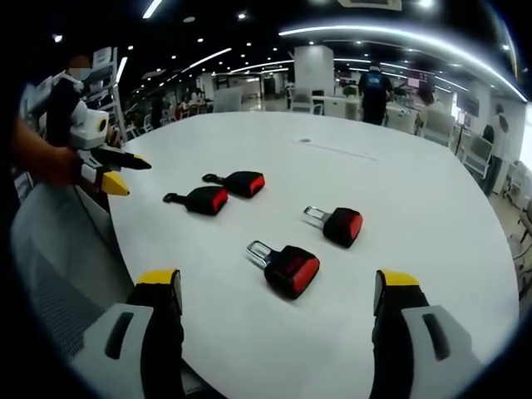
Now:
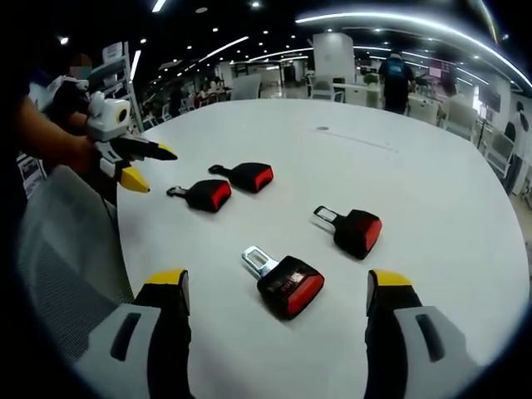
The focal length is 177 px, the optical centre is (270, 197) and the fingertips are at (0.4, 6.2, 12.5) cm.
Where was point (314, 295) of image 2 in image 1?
[313, 276]
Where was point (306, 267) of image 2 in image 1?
[304, 253]
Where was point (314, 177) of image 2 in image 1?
[300, 183]
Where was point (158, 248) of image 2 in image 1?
[160, 250]
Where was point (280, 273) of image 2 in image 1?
[283, 260]
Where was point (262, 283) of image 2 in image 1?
[267, 269]
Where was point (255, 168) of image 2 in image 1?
[249, 176]
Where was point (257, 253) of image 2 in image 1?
[259, 247]
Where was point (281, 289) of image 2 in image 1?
[287, 271]
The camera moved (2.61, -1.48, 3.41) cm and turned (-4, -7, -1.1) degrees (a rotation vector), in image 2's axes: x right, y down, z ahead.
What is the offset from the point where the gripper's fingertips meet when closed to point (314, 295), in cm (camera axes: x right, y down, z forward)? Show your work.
Same point in image 1: (313, 276)
Lens distortion: too large to triangulate
Depth by eye ≈ 14.1 cm
Right of the camera ≈ 4.0 cm
Down from the camera ≈ 9.0 cm
From the fingertips = (right, down, depth) − fingertips = (4.0, 9.0, 14.1) − (0.4, 6.2, 12.5) = (3.6, 2.8, 1.6) cm
If I closed now, would that point be between the fingertips? no
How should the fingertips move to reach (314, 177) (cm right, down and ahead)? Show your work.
Same point in image 1: (300, 183)
Lens distortion: too large to triangulate
Depth by eye ≈ 31.8 cm
Right of the camera ≈ 8.1 cm
Down from the camera ≈ -3.7 cm
From the fingertips = (right, down, depth) − fingertips = (8.1, -3.7, 31.8) − (0.4, 6.2, 12.5) = (7.7, -9.9, 19.3) cm
If I closed now, would that point be between the fingertips? no
